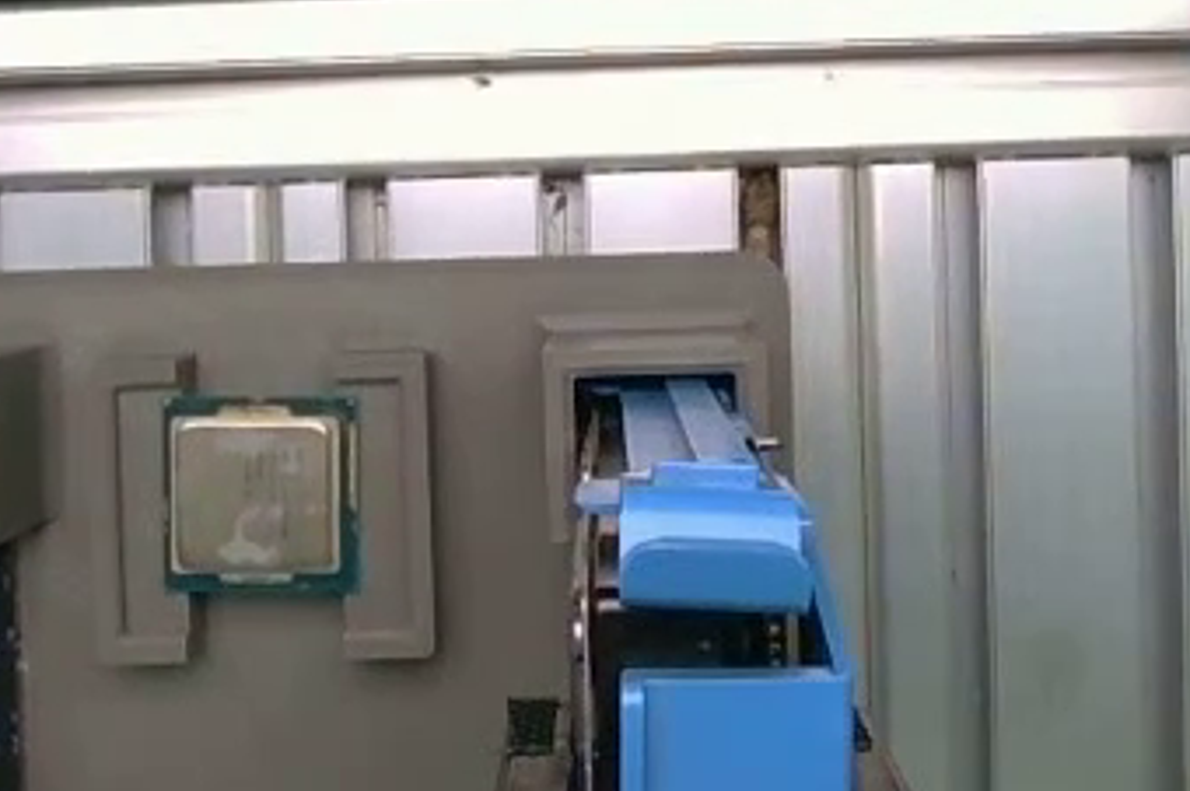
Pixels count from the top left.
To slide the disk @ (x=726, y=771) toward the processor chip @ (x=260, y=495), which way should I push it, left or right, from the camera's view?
Left

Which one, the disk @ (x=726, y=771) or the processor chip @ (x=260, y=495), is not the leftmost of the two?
The disk

